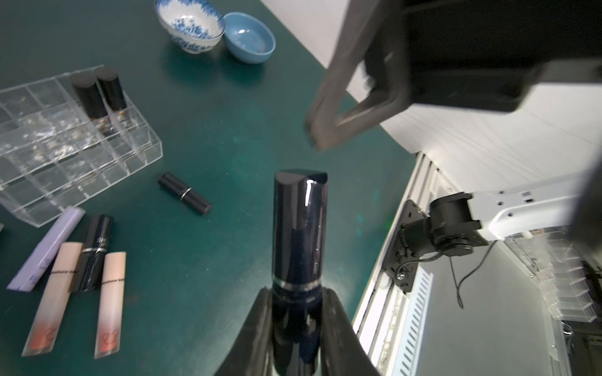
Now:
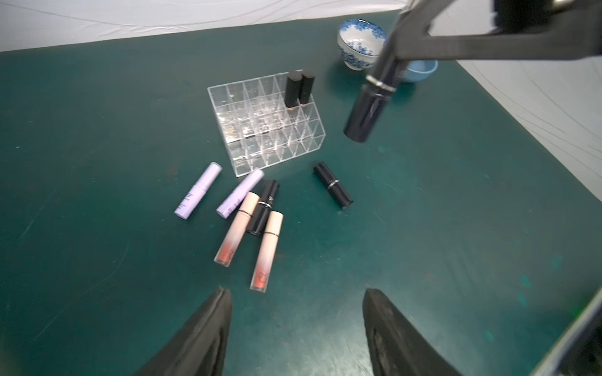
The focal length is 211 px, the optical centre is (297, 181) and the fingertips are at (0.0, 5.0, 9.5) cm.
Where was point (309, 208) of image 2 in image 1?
[162, 229]
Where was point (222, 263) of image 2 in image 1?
[37, 352]
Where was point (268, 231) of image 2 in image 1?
[106, 280]
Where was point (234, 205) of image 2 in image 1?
[41, 268]
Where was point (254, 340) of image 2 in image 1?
out of view
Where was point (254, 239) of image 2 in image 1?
[89, 296]
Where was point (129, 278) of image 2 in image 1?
out of view
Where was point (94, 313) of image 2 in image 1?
out of view
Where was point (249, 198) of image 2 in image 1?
[65, 251]
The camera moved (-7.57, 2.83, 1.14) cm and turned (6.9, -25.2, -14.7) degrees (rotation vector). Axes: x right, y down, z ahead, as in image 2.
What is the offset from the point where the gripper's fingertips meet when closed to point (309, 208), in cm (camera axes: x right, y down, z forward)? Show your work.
In image 1: (162, 229)
Lens distortion: small
With the camera's turn undone = (162, 229) rotated by (-6.9, 25.2, 14.7) degrees = (258, 226)
Disparity in x = 258 - 309 = -51 px
Pixels from centre = 258 - 297 = -39 px
Depth = (focal length × move right - pixels from centre × move ahead) / disparity = (211 × (-7.57) - (-39) × 1.14) / (-51) = (-1597.27 - (-44.46)) / (-51) = -1552.81 / (-51) = 30.4 cm
Right of the camera ≈ 1.7 cm
Down from the camera ≈ 3.7 cm
From the fingertips = (right, down, depth) - fingertips = (1.7, 3.7, 30.4) - (0.0, 5.0, 9.5) = (1.7, -1.3, 20.9) cm
If I closed now, would that point be between the fingertips? no
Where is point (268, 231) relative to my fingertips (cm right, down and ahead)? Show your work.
In image 1: (106, 280)
Lens distortion: small
With the camera's turn undone = (106, 280) rotated by (-6.9, 25.2, 14.7) degrees = (211, 252)
Disparity in x = 211 - 268 = -57 px
Pixels from centre = 211 - 297 = -86 px
Depth = (focal length × move right - pixels from centre × move ahead) / disparity = (211 × (-7.57) - (-86) × 1.14) / (-57) = (-1597.27 - (-98.04)) / (-57) = -1499.23 / (-57) = 26.3 cm
Right of the camera ≈ -3.6 cm
Down from the camera ≈ 5.8 cm
From the fingertips = (right, down, depth) - fingertips = (-3.6, 5.8, 26.3) - (0.0, 5.0, 9.5) = (-3.6, 0.8, 16.8) cm
If I closed now, would that point be between the fingertips? no
